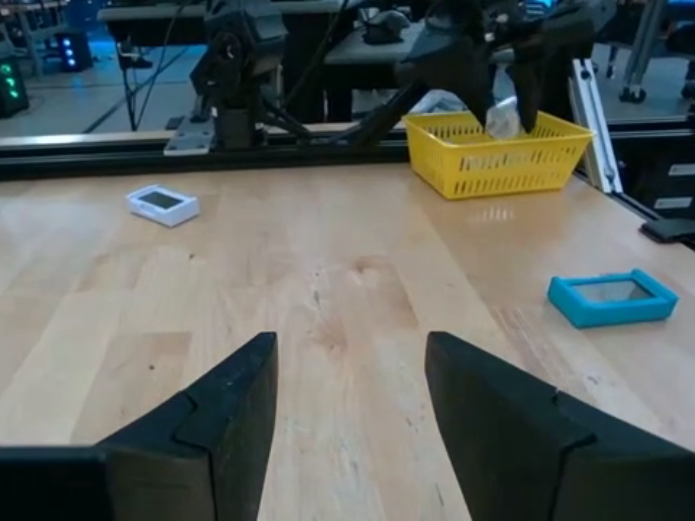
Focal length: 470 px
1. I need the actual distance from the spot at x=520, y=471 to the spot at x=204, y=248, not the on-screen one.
33.0 cm.
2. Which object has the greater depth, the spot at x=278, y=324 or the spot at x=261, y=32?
The spot at x=261, y=32.
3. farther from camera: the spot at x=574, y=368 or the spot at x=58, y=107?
The spot at x=58, y=107.
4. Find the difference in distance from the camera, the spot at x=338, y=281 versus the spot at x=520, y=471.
26.1 cm.
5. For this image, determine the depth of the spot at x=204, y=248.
36.7 cm.
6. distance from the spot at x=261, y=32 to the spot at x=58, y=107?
379.0 cm.
